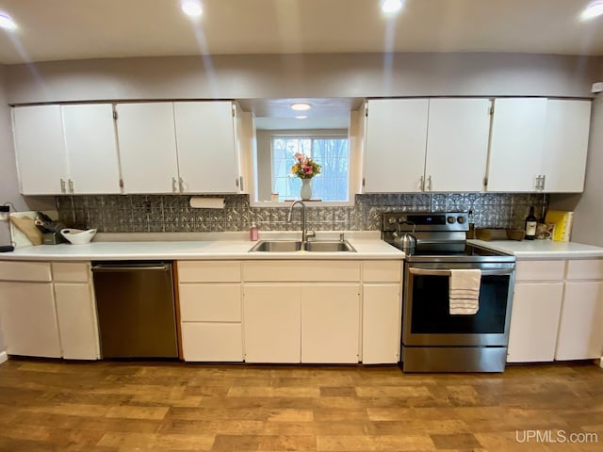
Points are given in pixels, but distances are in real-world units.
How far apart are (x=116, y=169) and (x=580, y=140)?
12.6ft

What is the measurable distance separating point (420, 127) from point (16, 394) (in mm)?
3526

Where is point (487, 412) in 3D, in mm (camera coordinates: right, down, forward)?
(1157, 1163, 1654)

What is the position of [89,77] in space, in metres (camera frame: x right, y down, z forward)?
(-1.69, -1.19, 2.13)

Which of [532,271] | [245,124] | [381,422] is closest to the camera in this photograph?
[381,422]

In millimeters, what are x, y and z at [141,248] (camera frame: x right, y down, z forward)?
(-1326, 184, 2209)

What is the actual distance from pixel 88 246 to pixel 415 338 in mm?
2809

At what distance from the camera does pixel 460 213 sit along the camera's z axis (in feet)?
7.86

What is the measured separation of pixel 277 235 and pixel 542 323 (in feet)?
7.30

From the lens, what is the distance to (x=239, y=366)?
2.09m

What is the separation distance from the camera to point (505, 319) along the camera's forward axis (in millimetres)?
1986

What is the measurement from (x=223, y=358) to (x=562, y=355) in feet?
8.65

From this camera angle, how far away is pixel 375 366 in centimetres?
208

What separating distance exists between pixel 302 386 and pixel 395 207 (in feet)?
5.65

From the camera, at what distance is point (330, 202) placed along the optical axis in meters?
2.56

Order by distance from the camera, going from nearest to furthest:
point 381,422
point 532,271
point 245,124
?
point 381,422, point 532,271, point 245,124

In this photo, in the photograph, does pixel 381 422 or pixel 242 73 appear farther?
pixel 242 73

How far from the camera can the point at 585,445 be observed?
1438 millimetres

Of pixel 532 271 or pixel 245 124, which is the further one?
pixel 245 124

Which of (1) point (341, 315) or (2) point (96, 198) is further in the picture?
(2) point (96, 198)

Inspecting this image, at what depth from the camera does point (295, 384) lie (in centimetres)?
189

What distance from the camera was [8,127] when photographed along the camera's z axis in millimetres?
2191

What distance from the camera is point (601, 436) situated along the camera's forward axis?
1.50 metres
